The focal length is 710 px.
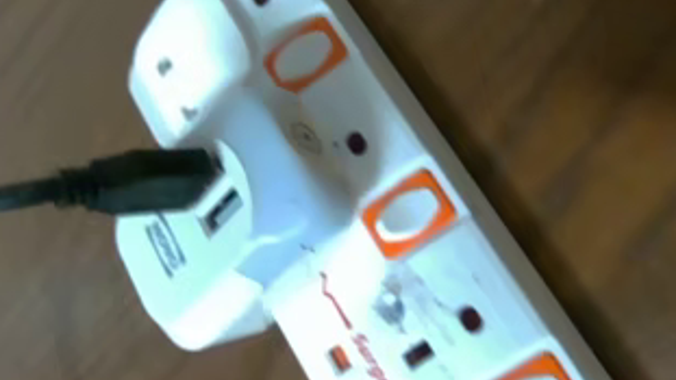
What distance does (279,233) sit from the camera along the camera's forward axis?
0.163 m

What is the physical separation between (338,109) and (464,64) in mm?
37

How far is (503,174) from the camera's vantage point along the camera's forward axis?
19.0 cm

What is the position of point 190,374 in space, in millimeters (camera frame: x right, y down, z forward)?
(-55, 69, 258)

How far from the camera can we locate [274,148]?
163 mm

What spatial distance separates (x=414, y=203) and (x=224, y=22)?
78 mm

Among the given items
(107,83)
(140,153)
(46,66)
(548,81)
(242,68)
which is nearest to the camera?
(140,153)

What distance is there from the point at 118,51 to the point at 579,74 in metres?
0.180

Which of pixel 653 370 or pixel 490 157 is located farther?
pixel 490 157

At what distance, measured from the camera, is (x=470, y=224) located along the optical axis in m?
0.177

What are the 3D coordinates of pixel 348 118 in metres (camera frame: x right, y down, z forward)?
(0.003, -0.019, 0.192)

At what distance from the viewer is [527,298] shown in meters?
0.169

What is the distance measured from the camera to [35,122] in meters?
0.313

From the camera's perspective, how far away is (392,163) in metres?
0.186

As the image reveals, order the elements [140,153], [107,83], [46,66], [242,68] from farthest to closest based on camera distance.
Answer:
[46,66], [107,83], [242,68], [140,153]

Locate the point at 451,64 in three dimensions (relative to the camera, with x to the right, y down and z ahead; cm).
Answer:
(3.1, -3.5, 19.9)

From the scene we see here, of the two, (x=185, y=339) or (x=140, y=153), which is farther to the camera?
(x=185, y=339)

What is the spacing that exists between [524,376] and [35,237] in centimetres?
23.6

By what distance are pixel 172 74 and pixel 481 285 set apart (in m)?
0.116

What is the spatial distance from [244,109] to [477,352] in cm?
8.1

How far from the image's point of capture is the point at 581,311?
17.8cm

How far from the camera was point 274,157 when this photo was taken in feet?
0.533

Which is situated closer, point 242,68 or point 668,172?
point 668,172
